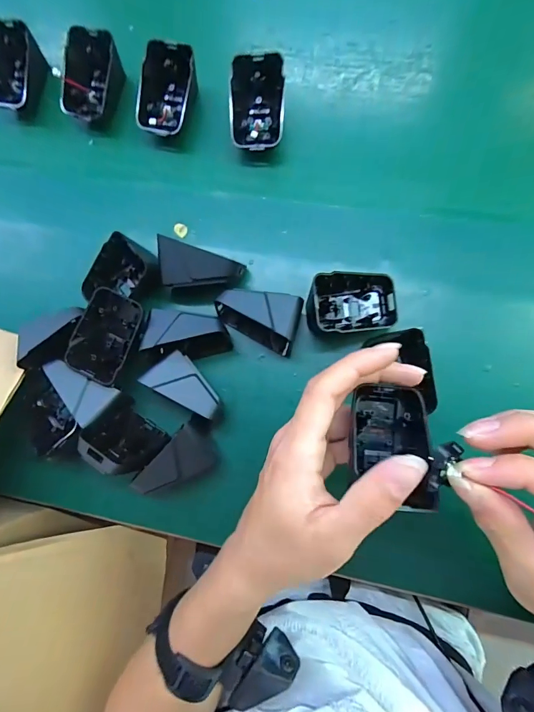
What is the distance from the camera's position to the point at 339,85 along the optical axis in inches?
13.62

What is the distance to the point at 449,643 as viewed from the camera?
0.366 meters

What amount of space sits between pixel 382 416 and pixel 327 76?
31.2cm

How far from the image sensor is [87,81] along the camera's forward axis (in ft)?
1.156

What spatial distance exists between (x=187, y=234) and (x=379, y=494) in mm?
263

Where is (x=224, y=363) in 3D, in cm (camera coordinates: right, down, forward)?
(-3.7, 0.7, 31.5)

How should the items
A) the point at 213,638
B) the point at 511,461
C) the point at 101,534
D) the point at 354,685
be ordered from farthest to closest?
the point at 101,534
the point at 354,685
the point at 213,638
the point at 511,461

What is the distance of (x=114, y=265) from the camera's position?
31.7cm

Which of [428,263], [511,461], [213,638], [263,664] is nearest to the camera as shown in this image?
[511,461]

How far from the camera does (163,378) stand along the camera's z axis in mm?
278

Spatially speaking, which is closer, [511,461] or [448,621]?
[511,461]

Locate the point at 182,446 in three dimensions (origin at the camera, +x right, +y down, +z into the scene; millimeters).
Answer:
(-64, 69, 274)

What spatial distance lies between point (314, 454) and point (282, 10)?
923 mm

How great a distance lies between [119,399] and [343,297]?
0.201 m

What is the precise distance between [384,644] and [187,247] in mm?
366

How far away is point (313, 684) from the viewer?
0.280m

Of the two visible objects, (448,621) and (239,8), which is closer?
(448,621)

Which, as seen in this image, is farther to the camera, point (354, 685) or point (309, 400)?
point (354, 685)

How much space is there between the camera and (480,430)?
6.90 inches

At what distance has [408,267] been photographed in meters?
1.107

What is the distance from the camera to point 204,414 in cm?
27.5

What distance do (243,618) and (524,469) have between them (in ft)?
0.589

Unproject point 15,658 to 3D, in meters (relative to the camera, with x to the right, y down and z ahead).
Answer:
(-0.197, 0.238, 0.275)
